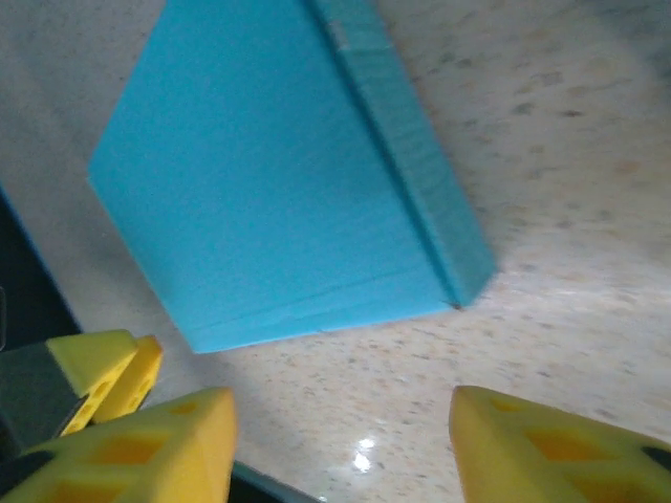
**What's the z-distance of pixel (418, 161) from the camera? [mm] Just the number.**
118

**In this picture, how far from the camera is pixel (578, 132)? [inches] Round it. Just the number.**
4

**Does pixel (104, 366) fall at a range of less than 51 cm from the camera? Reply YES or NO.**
YES

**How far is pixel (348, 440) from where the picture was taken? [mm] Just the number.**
242

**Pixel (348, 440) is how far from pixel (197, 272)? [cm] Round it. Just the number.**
13

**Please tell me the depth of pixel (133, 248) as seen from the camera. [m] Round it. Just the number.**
0.24

